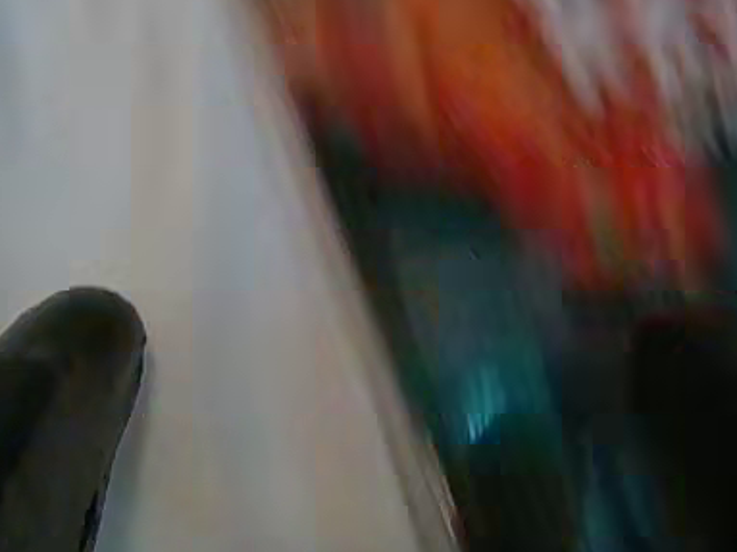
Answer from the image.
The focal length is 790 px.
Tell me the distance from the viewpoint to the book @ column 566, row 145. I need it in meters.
approx. 0.138 m

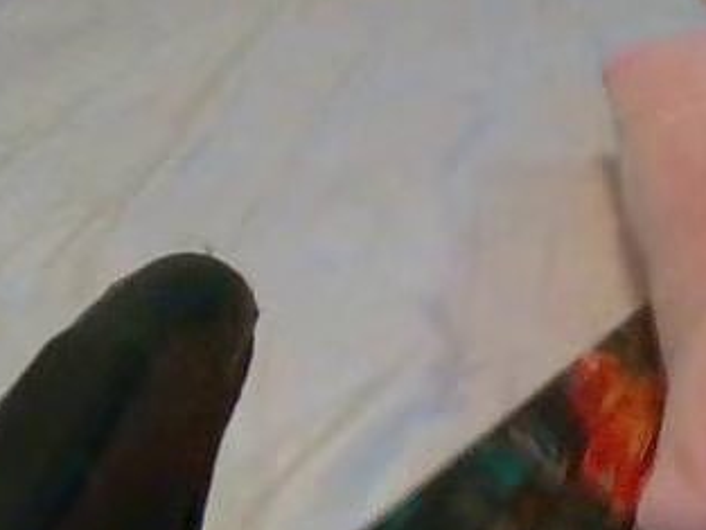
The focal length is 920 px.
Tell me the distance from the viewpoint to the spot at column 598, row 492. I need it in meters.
approx. 0.315 m

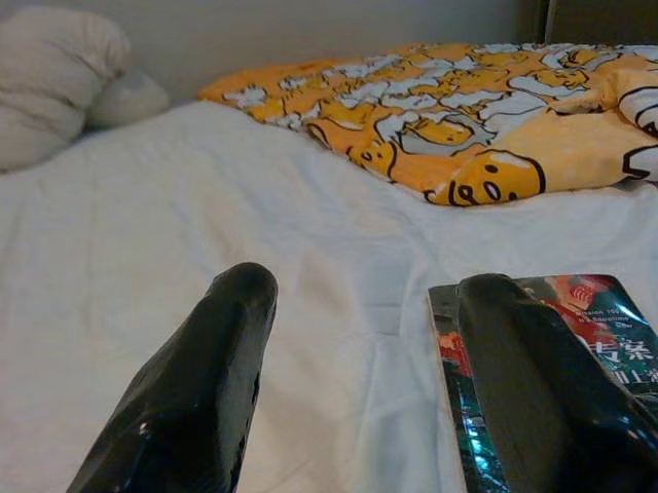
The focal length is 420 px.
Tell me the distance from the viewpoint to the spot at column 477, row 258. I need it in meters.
approx. 0.367 m

